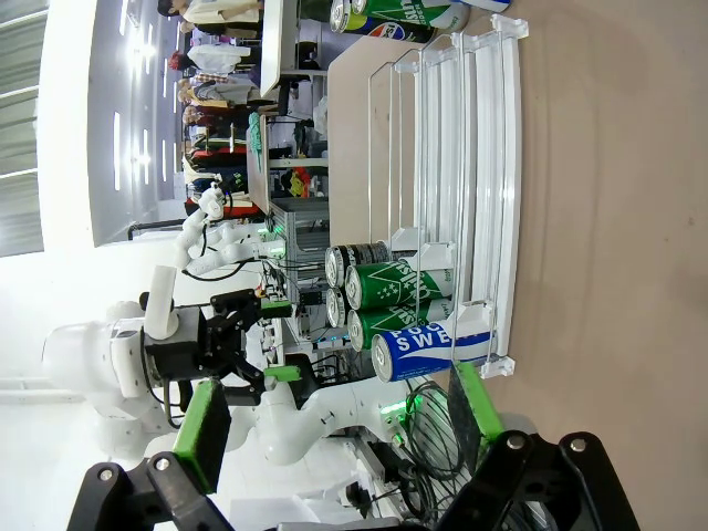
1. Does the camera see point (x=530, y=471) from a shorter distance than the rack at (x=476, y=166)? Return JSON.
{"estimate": true}
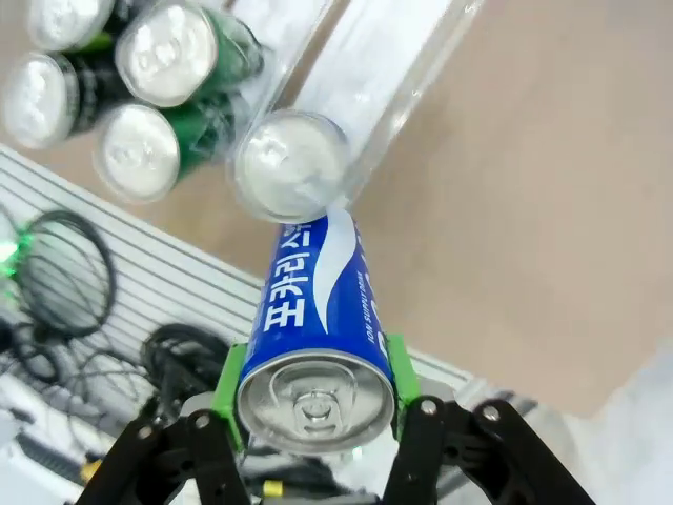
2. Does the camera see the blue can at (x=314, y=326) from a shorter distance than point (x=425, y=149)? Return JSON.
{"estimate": true}
